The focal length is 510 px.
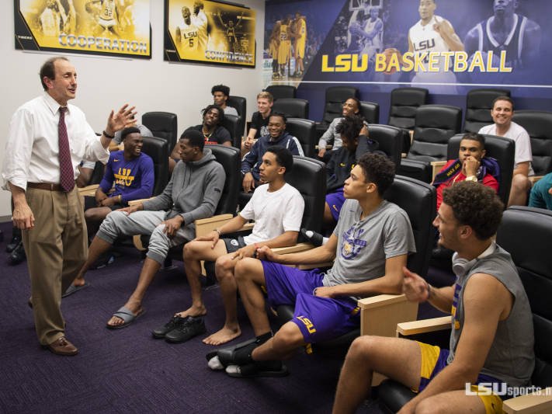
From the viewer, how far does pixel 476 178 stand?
3347 millimetres

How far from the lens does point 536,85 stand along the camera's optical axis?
575 cm

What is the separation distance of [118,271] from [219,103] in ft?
10.7

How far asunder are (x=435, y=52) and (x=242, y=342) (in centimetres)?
513

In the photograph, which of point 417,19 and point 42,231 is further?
point 417,19

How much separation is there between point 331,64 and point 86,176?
4858 millimetres

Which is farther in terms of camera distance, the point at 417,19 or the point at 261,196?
the point at 417,19

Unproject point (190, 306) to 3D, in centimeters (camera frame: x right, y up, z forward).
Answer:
(-56, -66, 338)

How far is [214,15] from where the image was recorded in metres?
7.40

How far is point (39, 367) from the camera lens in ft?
8.53

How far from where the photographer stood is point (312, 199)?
306 cm

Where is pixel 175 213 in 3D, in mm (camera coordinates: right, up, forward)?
(-713, -49, 3619)

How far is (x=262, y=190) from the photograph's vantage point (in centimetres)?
323

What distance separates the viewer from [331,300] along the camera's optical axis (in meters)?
2.29

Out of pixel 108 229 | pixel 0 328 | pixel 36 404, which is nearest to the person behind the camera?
pixel 36 404

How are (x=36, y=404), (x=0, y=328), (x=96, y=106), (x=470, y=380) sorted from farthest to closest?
(x=96, y=106) > (x=0, y=328) > (x=36, y=404) > (x=470, y=380)

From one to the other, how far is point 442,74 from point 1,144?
523 cm

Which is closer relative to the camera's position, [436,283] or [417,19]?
[436,283]

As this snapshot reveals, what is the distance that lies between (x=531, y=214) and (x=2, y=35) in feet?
18.1

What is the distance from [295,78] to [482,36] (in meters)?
3.00

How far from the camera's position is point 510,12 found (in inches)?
228

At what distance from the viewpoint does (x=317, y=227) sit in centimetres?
307

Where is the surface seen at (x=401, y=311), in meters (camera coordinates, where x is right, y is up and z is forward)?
(0.55, -0.46, 2.25)
